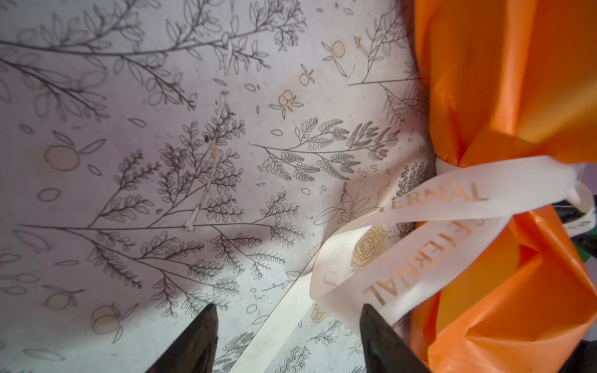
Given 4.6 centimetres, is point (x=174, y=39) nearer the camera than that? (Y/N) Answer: N
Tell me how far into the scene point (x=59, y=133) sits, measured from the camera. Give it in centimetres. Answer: 7.4 centimetres
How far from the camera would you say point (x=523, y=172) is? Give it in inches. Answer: 3.9 inches
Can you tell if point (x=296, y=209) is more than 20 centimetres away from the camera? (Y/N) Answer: N
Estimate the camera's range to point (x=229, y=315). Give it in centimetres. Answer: 12.1 centimetres
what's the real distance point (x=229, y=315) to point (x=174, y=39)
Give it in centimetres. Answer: 13.0 centimetres
